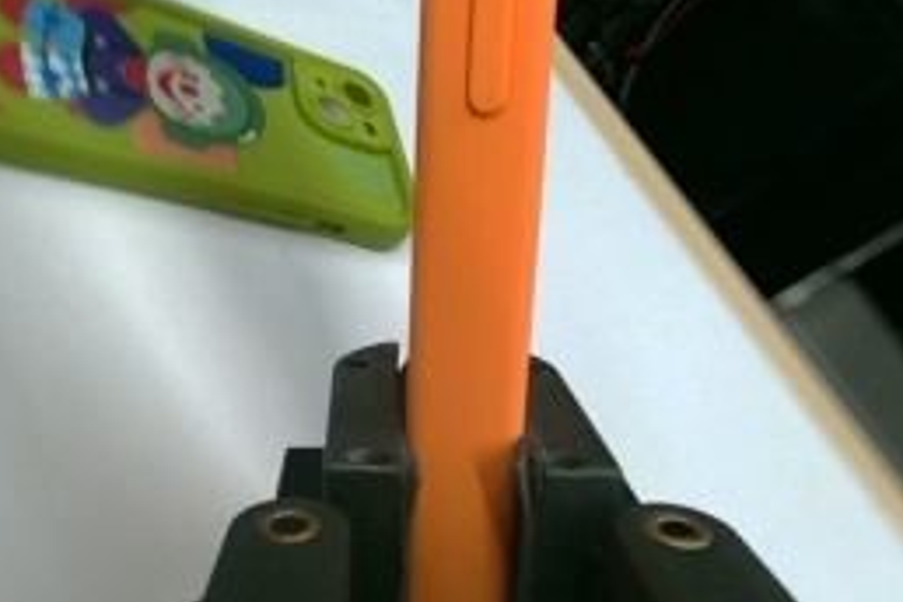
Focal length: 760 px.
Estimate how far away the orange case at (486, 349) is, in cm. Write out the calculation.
Physical size: about 1.2 cm
Edges: (411, 348), (530, 351)
Apparent size = sqrt((530 - 411)^2 + (351 - 348)^2) = 119 px
Depth = focal length * physical size / apparent size = 760 * 1.2 / 119 = 7.7 cm
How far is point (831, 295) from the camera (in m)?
1.369
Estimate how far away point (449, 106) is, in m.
0.072
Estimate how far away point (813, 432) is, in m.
0.356
